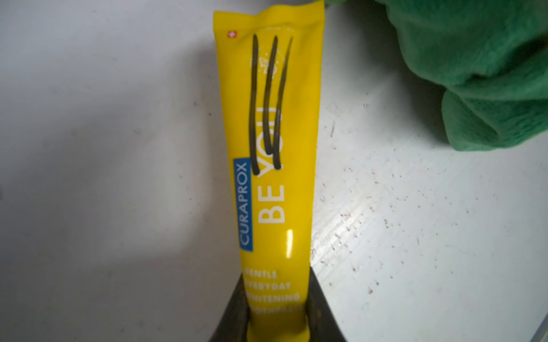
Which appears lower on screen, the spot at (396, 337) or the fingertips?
The spot at (396, 337)
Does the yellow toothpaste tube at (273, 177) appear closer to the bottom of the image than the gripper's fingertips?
No
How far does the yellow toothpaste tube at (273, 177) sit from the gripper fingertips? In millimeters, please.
Approx. 53 mm
